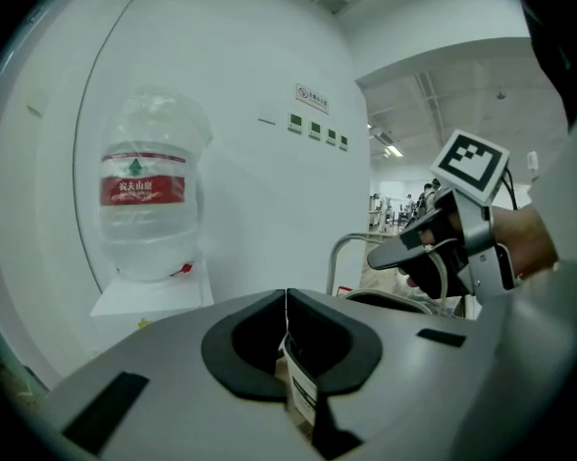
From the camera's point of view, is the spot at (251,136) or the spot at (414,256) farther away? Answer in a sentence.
Of the pair the spot at (414,256) and the spot at (251,136), the one farther out is the spot at (251,136).
